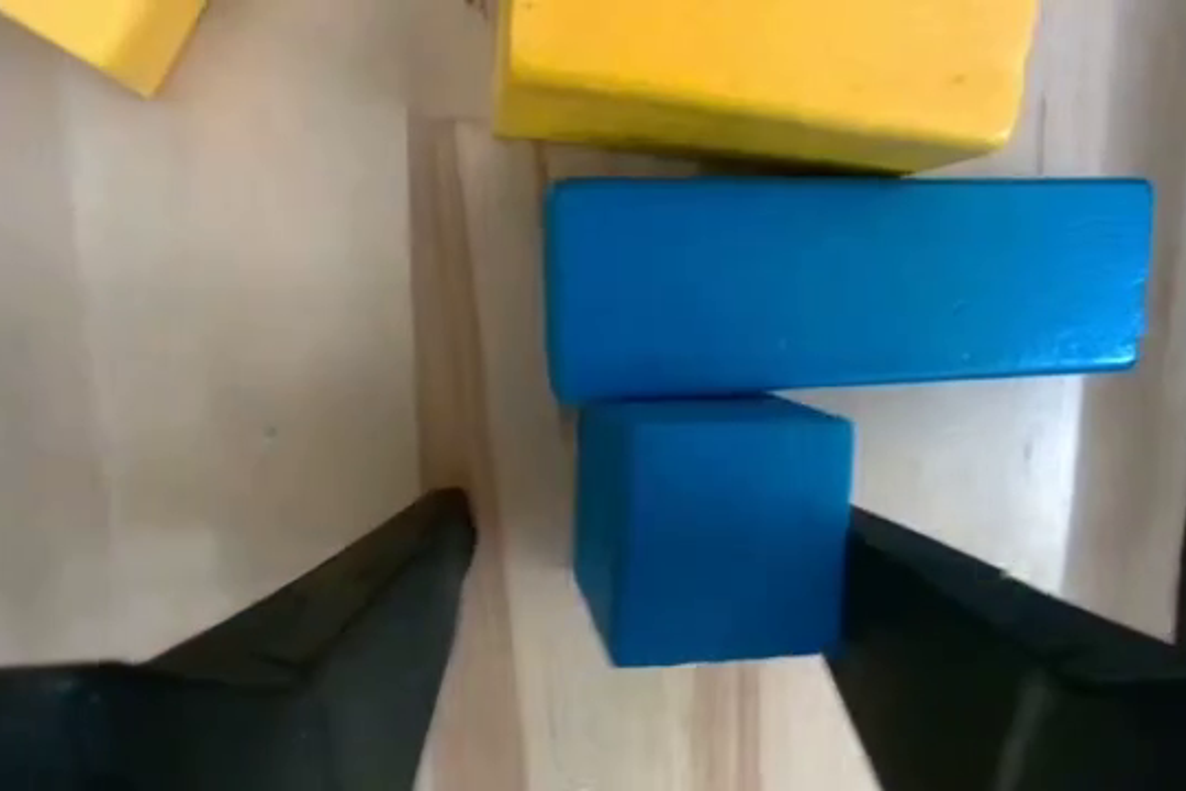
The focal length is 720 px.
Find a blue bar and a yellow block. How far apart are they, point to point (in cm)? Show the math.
Blue bar: at (842, 288), depth ≈ 9.3 cm
Yellow block: at (765, 78), depth ≈ 7.4 cm
Difference in the image plane ≈ 2.4 cm
Depth difference = 9.3 - 7.4 = 1.9 cm
Distance = √(difference in the image plane² + depth difference²) = √(2.4² + 1.9²) = 3.1 cm
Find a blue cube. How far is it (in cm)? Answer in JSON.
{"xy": [820, 552], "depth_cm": 8.4}
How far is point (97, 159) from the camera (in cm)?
9.1
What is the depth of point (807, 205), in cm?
9.1
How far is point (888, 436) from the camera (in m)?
0.119
